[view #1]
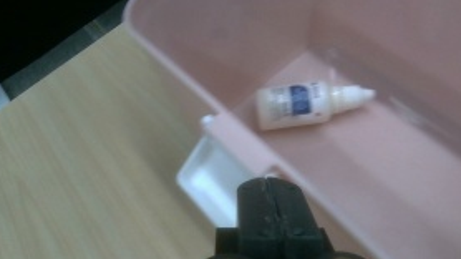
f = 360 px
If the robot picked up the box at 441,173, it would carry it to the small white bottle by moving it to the left in the frame.
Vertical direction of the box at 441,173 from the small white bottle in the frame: down
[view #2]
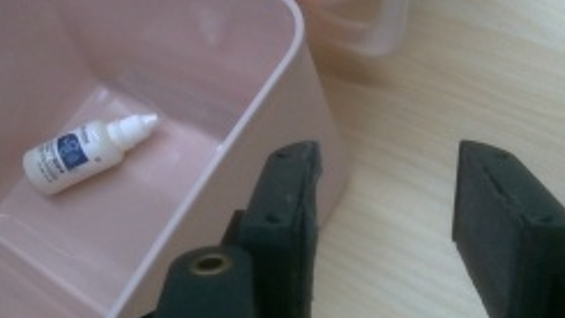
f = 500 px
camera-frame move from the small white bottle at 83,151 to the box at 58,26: 1.0 inches left, 3.1 inches up and 0.7 inches forward
